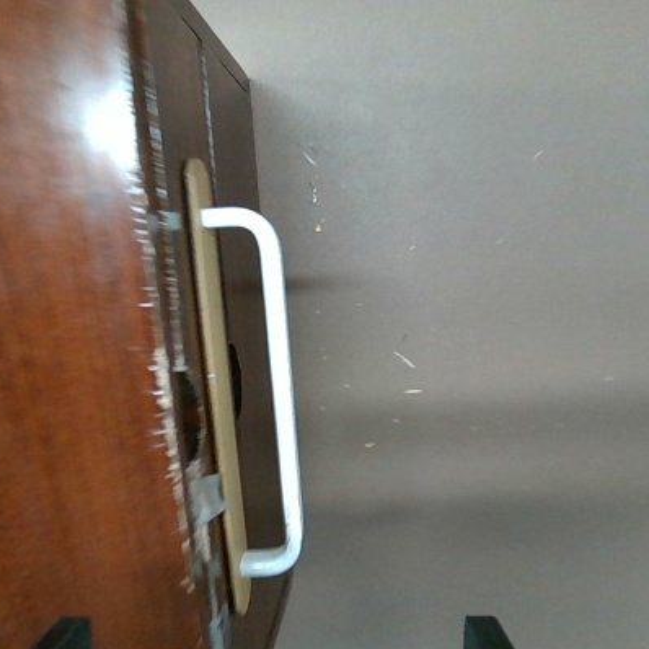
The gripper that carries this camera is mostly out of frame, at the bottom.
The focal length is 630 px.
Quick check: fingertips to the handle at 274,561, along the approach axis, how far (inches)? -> Around 4.9 in
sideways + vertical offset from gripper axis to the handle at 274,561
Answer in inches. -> 0.4 in left and 0.9 in down
